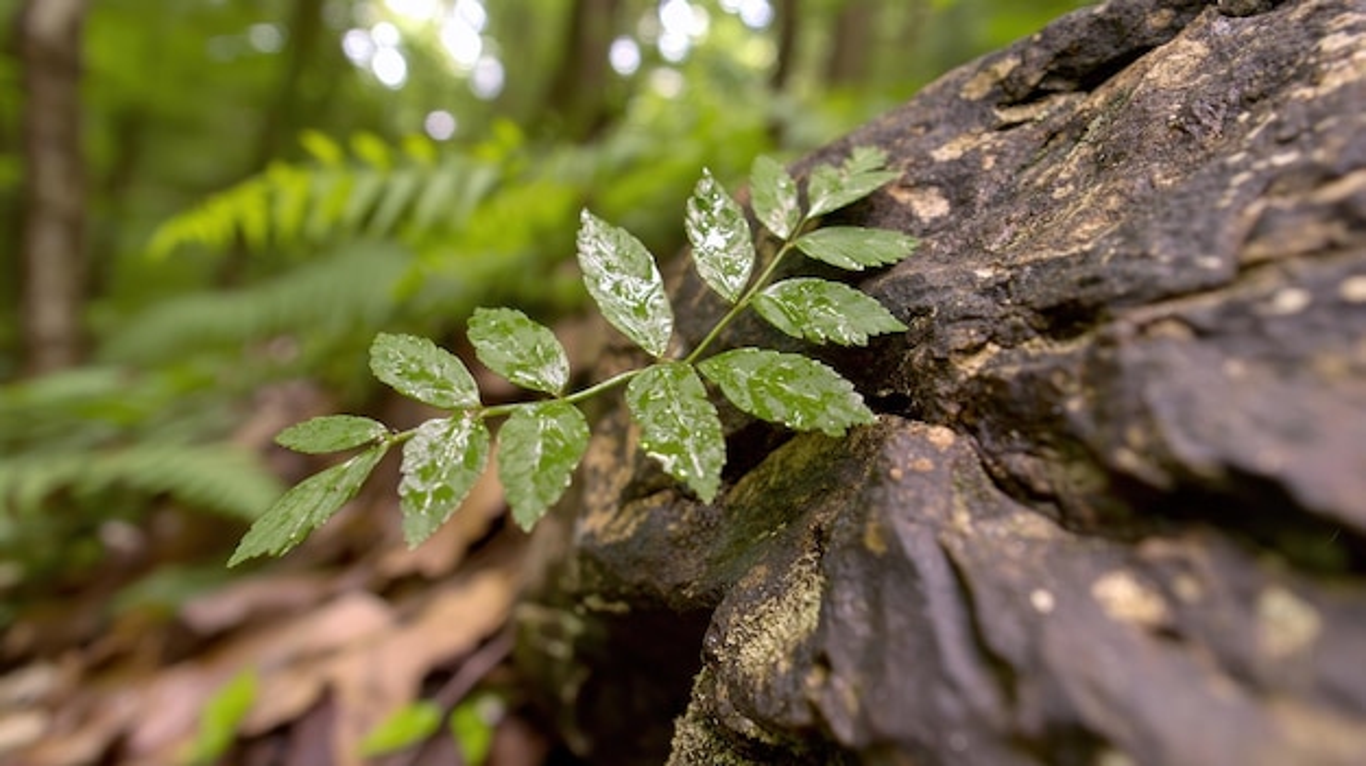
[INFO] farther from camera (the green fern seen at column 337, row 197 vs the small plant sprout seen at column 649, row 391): The green fern.
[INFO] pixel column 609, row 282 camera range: 270 mm.
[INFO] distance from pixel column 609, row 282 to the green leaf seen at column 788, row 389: 66 mm.
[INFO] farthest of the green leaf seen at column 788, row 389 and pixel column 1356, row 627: The green leaf seen at column 788, row 389.
